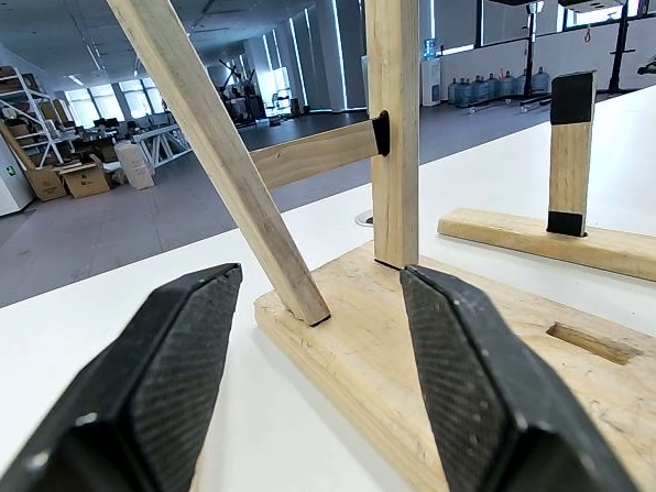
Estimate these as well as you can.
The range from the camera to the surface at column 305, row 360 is 0.210 m.
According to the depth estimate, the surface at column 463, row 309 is 0.067 m from the camera.
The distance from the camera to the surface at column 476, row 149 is 0.652 m.
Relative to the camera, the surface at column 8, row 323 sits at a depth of 0.349 m.
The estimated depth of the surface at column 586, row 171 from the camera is 0.264 m.
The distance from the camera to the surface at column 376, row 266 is 0.282 m.
